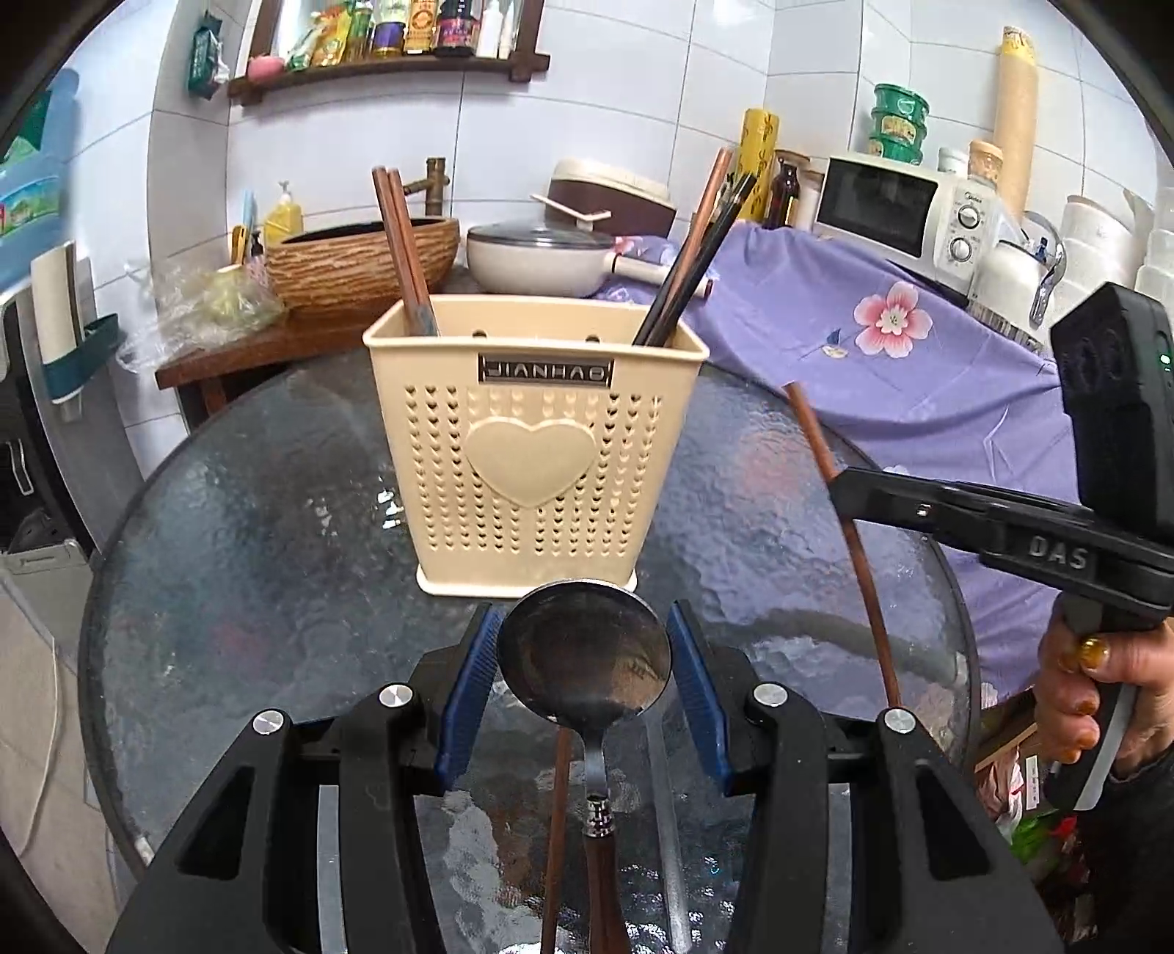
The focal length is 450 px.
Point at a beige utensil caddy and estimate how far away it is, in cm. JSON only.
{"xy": [532, 439], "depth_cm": 19.1}
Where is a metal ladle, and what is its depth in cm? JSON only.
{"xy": [585, 654], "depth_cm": 11.4}
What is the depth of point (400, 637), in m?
0.230
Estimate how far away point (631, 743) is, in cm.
19.8
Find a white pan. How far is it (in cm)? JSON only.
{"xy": [511, 260], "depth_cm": 68.1}
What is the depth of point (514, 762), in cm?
18.4
